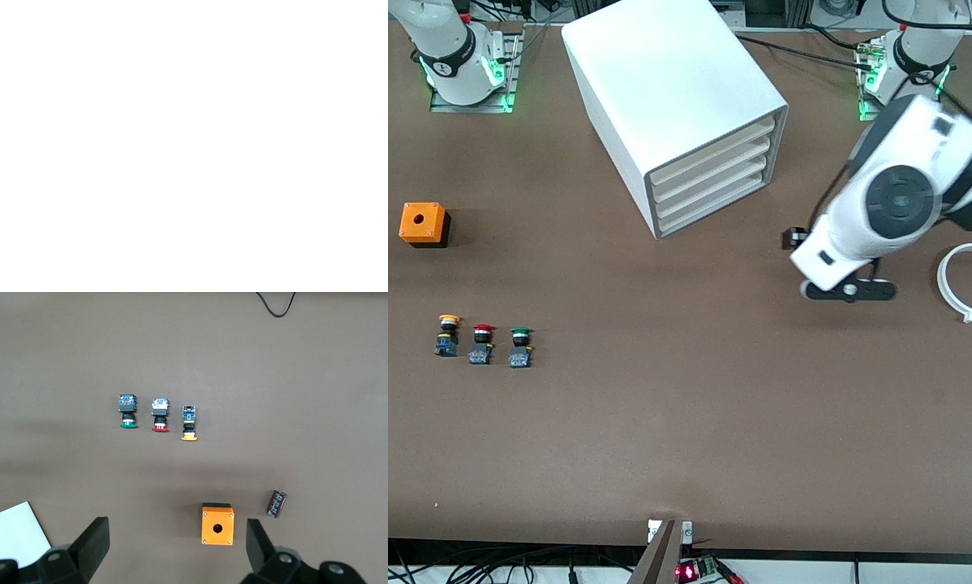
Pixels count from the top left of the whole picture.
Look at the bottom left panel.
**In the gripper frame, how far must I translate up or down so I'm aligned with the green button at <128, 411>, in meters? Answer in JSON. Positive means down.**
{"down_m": -0.080}

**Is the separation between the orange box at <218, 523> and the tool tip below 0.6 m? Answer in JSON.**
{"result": true}

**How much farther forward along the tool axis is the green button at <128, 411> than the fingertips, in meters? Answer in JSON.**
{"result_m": 0.406}

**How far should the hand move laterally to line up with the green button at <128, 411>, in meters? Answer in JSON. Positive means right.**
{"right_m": -0.145}

